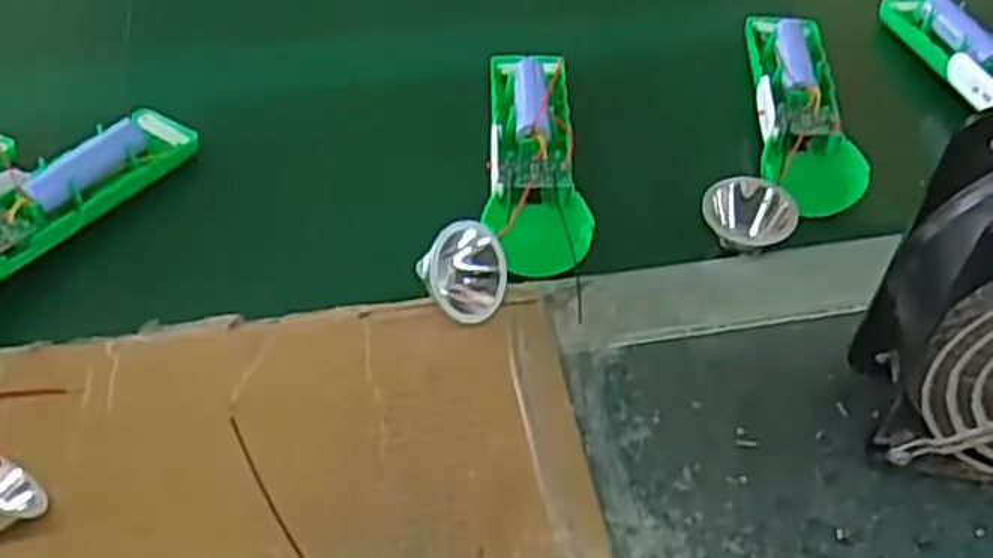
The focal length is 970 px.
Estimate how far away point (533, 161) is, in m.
0.475
